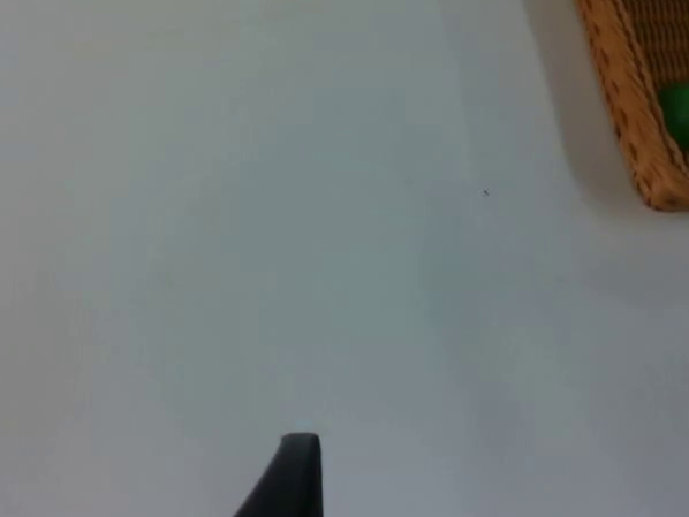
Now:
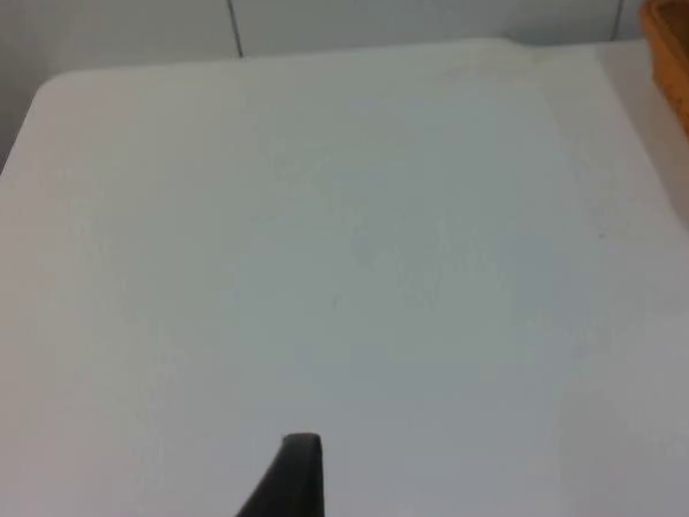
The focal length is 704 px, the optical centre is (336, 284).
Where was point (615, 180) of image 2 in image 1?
[507, 112]
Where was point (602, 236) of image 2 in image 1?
[488, 194]
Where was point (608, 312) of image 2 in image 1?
[489, 300]
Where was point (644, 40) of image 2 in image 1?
out of view
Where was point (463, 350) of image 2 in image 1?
[327, 354]
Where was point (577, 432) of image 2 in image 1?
[448, 459]
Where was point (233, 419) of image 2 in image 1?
[41, 463]
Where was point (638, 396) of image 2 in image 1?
[514, 410]
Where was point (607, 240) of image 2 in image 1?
[494, 199]
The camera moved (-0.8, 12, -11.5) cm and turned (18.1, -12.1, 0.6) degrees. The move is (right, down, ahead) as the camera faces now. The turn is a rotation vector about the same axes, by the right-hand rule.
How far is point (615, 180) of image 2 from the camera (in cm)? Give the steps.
Same point in image 1: (507, 112)
Lens distortion: small
Without the rotation = (507, 112) rotated by (-18.1, 12.1, -0.6) degrees = (668, 332)
Parallax in y = 332 - 180 = 152 px
Pixels from centre = 332 - 284 = 48 px
Depth = (focal length * move down - pixels from centre * move ahead) / parallax = (704 * 12 - 48 * (-11.5)) / 152 = (8448 - (-552)) / 152 = 9000 / 152 = 59.2 cm
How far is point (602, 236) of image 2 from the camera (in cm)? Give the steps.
Same point in image 1: (488, 194)
Lens distortion: small
Without the rotation = (488, 194) rotated by (-18.1, 12.1, -0.6) degrees = (657, 418)
Parallax in y = 418 - 236 = 182 px
Pixels from centre = 418 - 284 = 134 px
Depth = (focal length * move down - pixels from centre * move ahead) / parallax = (704 * 12 - 134 * (-11.5)) / 182 = (8448 - (-1541)) / 182 = 9989 / 182 = 54.9 cm
